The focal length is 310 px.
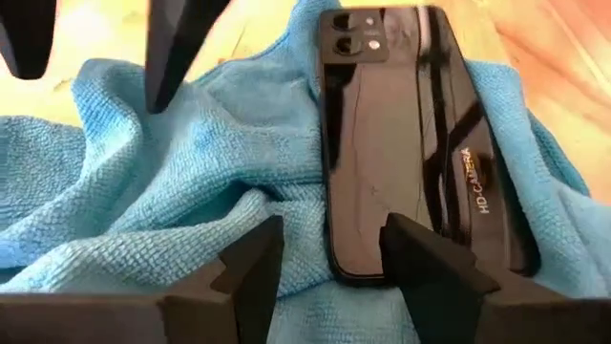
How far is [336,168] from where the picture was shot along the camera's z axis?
0.405ft

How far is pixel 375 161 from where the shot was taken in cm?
12.5

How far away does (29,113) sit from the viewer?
0.161 meters

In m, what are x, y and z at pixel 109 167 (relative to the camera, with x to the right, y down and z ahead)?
(-0.078, -0.003, 0.120)

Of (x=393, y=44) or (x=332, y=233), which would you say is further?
(x=393, y=44)

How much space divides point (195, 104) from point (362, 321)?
10.9 cm

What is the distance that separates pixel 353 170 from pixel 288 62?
80mm

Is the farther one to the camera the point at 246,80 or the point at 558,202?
the point at 246,80

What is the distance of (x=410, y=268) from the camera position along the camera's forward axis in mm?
88

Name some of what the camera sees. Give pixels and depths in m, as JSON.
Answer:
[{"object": "black phone", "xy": [410, 143], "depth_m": 0.128}]

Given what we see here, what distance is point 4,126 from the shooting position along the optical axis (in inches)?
5.54

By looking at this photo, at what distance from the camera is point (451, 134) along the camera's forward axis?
130 millimetres

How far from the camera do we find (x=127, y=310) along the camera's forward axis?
3.5 cm

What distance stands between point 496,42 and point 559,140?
85mm

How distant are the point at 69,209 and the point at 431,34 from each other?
177 millimetres

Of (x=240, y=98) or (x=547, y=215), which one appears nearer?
(x=547, y=215)

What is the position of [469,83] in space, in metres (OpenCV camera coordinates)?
(0.074, -0.042, 0.141)

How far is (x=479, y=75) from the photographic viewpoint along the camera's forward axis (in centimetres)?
14.8
